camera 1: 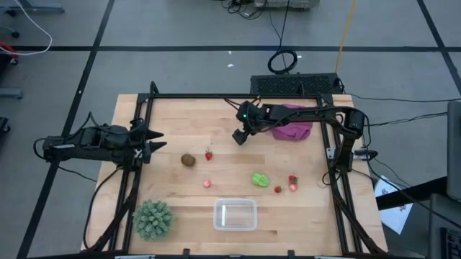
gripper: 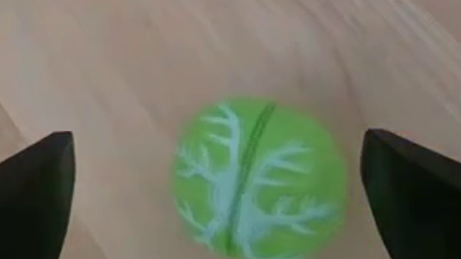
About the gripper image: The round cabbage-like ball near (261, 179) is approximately 4.9 cm in width.
